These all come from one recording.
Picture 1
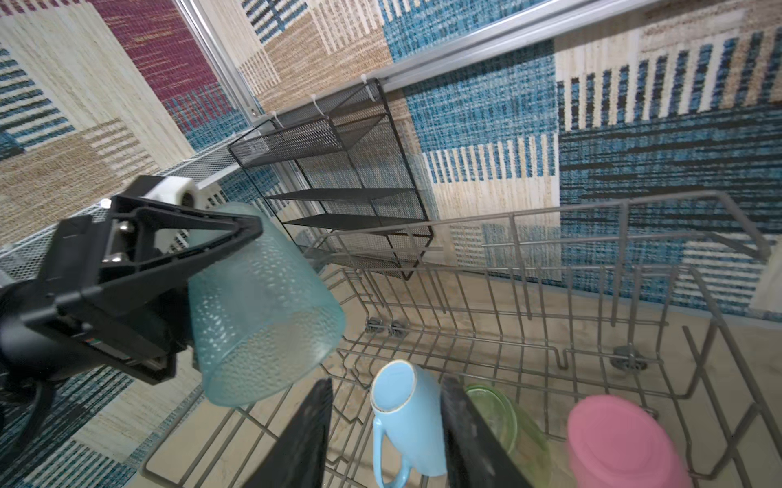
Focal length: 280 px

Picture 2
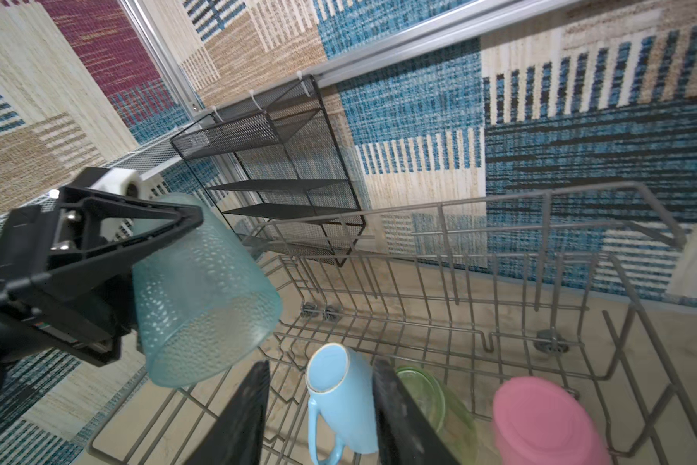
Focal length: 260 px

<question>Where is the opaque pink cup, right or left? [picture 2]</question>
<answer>right</answer>
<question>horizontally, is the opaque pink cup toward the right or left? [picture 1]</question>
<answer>right</answer>
